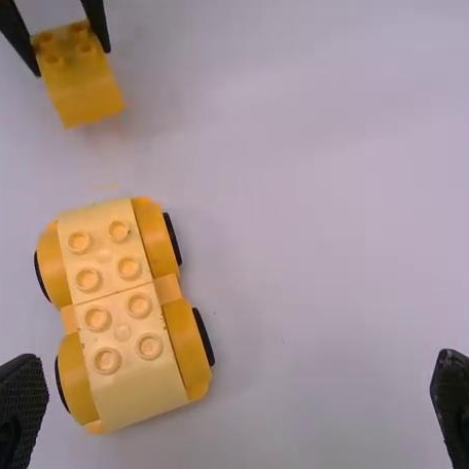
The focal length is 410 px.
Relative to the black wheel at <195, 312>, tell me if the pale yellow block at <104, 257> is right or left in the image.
left

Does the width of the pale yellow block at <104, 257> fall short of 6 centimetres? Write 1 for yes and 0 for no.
1

